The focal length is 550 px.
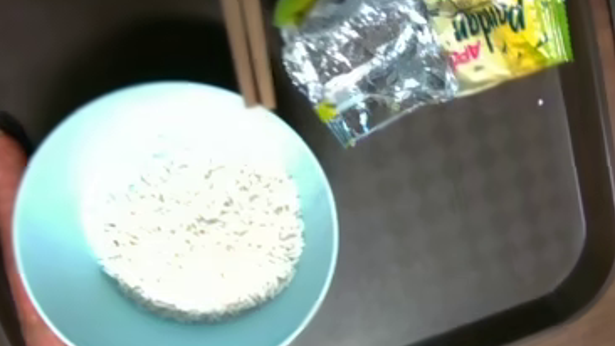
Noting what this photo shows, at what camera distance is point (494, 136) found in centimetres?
26.9

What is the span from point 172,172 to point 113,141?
28 mm

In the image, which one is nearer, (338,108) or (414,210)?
(338,108)

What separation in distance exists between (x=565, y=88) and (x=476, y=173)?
0.062 m

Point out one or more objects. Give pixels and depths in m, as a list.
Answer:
- pale bowl [175,225]: 0.243 m
- yellow-green wrapper [504,20]: 0.252 m

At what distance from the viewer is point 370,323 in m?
0.278

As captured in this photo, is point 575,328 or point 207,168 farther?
point 575,328

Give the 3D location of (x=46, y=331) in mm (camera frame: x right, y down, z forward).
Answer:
(-110, 67, 236)

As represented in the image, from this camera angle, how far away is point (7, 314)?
247mm

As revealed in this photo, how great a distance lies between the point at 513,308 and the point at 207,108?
0.191m

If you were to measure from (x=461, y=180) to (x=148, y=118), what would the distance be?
0.150 metres

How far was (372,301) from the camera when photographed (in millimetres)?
276

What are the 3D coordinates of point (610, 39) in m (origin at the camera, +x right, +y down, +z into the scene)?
(0.156, -0.069, 0.270)

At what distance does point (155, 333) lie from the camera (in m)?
0.242

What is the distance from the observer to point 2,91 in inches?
9.49

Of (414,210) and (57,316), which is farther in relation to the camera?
(414,210)

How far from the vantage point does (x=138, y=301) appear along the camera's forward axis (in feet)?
0.821

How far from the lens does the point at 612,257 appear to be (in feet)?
0.899
